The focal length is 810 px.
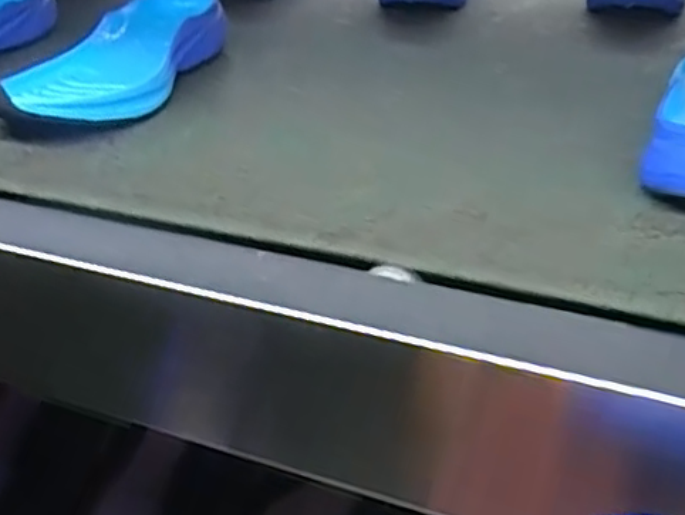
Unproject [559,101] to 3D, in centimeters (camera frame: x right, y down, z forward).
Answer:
(14.4, -10.3, 54.3)

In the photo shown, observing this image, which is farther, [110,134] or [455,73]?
[455,73]

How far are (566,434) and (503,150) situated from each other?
0.860ft

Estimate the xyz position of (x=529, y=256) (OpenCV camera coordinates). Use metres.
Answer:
(0.089, 0.000, 0.390)

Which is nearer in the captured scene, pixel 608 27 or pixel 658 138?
pixel 658 138

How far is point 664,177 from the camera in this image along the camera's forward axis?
16.05 inches

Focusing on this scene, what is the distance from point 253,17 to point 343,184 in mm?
364

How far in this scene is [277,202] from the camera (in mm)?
442

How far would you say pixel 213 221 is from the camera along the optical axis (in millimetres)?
421

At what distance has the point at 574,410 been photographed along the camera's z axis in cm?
63.6

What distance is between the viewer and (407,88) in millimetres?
580

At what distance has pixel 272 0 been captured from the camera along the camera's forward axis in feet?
2.651

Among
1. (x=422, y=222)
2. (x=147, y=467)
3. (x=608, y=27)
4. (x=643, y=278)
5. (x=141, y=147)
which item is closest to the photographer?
(x=643, y=278)

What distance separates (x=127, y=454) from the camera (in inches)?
32.98

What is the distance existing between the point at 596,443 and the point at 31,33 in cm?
58.8

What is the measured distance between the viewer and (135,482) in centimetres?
82.6

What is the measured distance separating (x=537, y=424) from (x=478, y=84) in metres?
0.266

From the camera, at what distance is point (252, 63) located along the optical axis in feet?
2.151

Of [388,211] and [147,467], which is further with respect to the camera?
[147,467]

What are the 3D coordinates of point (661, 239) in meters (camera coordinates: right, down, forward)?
(0.154, -0.009, 0.398)

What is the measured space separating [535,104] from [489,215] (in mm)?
152

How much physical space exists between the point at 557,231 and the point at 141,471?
0.574 m

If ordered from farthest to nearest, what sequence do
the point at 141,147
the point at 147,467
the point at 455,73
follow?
the point at 147,467
the point at 455,73
the point at 141,147
